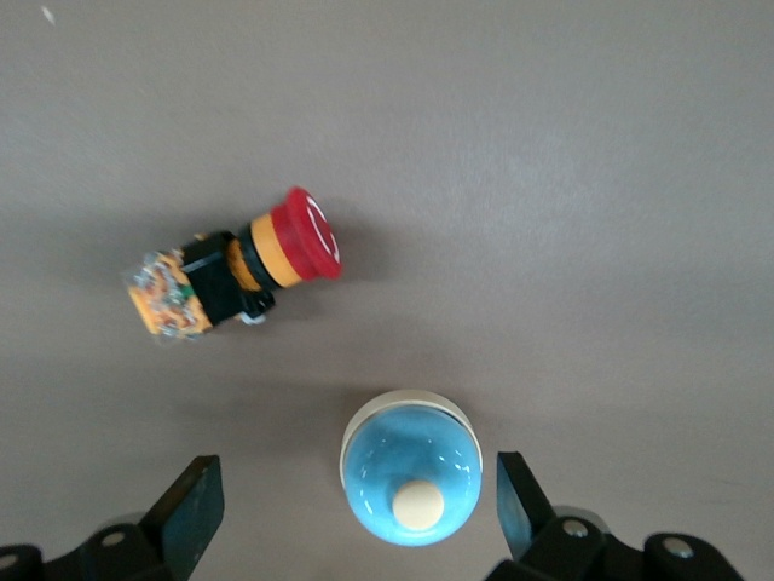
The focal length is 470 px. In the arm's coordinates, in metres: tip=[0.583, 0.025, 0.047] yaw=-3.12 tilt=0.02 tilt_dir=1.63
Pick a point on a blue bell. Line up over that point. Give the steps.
Blue bell: pixel (411, 466)
Going straight down, the gripper lands at: (362, 427)
Gap right in the picture ≈ 0.020 m
Gap up in the picture ≈ -0.011 m
Picture right, in the arm's axes = (cos(yaw), sin(yaw)) = (cos(-3.12), sin(-3.12)) = (-1.000, -0.022)
Picture up, in the arm's axes = (-sin(yaw), cos(yaw)) = (0.022, -1.000)
Move = gap right × picture right + gap up × picture up = 0.020 × (-1.000, -0.022) + (-0.011) × (0.022, -1.000) = (-0.020, 0.011) m
Goal = tip + move = (0.583, 0.025) + (-0.020, 0.011) = (0.563, 0.036) m
Distance to move = √((-0.020)² + 0.011²) = 0.023 m
Lined up before moving (within 0.02 m)? 0.023 ≥ 0.02, so no
